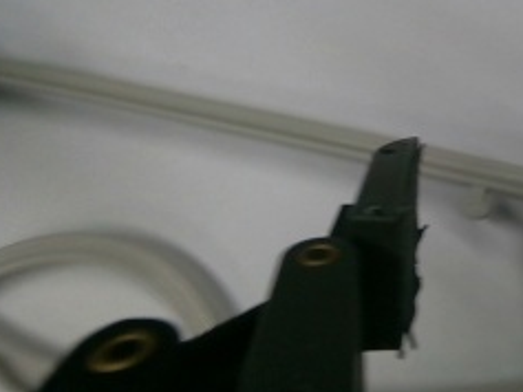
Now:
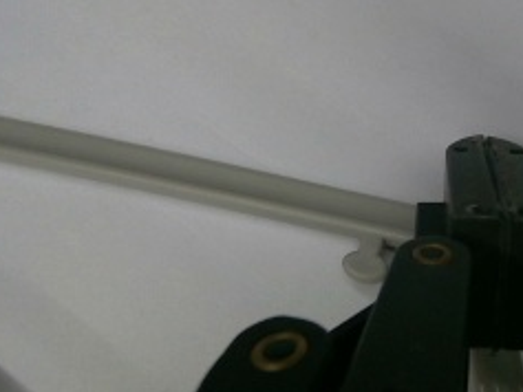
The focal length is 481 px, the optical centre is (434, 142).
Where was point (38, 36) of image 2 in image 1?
[259, 66]
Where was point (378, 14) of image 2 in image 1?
[477, 55]
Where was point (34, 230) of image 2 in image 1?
[253, 182]
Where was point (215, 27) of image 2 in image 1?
[370, 62]
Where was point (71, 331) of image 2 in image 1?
[274, 245]
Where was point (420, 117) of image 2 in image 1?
[505, 120]
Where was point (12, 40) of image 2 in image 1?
[244, 69]
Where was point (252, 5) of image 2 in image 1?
[394, 49]
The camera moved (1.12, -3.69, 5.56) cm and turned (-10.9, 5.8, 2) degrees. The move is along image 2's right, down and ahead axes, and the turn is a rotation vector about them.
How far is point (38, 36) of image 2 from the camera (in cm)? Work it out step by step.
Match in image 1: (259, 66)
Lens distortion: small
With the camera's turn undone = (259, 66) rotated by (10.9, -5.8, -2) degrees = (186, -30)
Disparity in x = 186 − 38 = 148 px
Pixels from centre = 186 − 434 = -248 px
Depth = (focal length × move right − pixels from centre × move ahead) / disparity = (481 × 1.12 − (-248) × 5.56) / 148 = (538.72 − (-1378.88)) / 148 = 1917.6 / 148 = 13.0 cm
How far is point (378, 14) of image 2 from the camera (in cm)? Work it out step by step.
Match in image 1: (477, 55)
Lens distortion: small
With the camera's turn undone = (477, 55) rotated by (10.9, -5.8, -2) degrees = (424, -44)
Disparity in y = -44 − 14 = -58 px
Pixels from centre = -44 − 142 = -186 px
Depth = (focal length × move down − pixels from centre × move ahead) / disparity = (481 × (-3.69) − (-186) × 5.56) / (-58) = (-1774.89 − (-1034.16)) / (-58) = -740.73 / (-58) = 12.8 cm
